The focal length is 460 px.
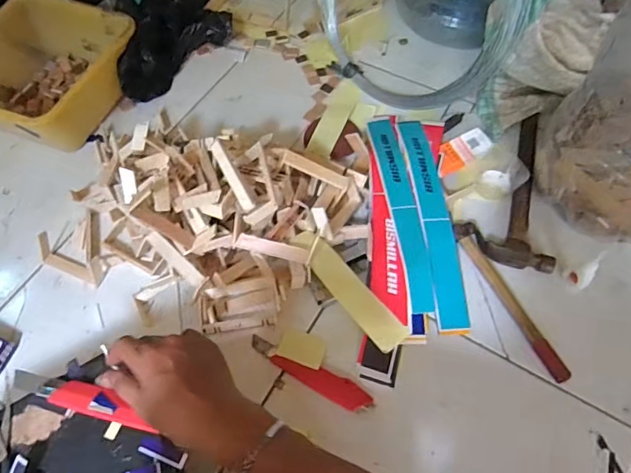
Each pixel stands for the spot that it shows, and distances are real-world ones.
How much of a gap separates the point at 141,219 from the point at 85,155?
0.885 ft

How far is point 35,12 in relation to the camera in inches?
31.10

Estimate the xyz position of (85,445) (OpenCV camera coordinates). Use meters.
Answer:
(-0.225, 0.204, 0.445)

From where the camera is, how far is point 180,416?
37.2 centimetres

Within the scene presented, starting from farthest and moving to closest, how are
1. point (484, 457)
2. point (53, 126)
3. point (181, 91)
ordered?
point (181, 91) → point (53, 126) → point (484, 457)

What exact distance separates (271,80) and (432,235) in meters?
0.42

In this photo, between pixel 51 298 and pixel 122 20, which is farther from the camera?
pixel 122 20

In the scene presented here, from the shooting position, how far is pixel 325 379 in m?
0.60

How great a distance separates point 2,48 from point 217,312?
0.63 meters

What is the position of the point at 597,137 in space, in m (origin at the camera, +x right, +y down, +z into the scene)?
(0.361, -0.128, 0.623)

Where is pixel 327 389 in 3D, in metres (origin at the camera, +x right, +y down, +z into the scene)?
(0.014, 0.193, 0.596)

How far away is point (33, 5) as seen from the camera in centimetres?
78.2

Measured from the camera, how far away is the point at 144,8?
0.78 meters

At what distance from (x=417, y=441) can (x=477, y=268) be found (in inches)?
9.72

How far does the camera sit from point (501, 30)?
2.232 ft

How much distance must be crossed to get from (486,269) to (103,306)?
54.6cm

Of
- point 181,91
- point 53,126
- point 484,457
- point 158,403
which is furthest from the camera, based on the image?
point 181,91

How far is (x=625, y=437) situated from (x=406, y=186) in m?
0.41

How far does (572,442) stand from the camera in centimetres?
56.9

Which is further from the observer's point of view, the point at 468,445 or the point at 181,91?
the point at 181,91

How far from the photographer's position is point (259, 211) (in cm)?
59.4

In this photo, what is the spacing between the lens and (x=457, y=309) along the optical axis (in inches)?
25.51

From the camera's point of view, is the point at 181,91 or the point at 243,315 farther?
the point at 181,91
